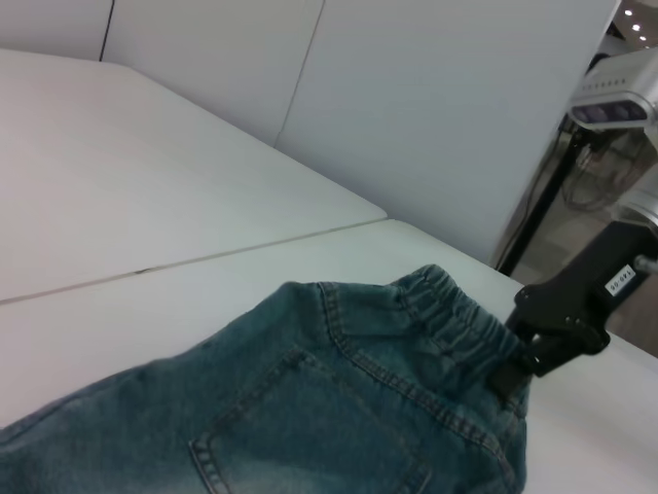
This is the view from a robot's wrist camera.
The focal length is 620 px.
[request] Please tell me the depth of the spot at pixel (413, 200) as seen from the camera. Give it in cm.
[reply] Around 90.4 cm.
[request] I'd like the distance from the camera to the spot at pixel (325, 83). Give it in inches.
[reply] 36.7 in or so.
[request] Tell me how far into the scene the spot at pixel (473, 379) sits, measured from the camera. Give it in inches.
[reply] The camera is 18.0 in from the spot at pixel (473, 379).
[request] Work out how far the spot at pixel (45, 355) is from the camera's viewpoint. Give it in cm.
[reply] Roughly 36.6 cm.
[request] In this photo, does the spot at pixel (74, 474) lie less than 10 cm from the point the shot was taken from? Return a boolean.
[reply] false
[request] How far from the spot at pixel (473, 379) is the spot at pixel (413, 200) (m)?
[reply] roughly 0.477 m
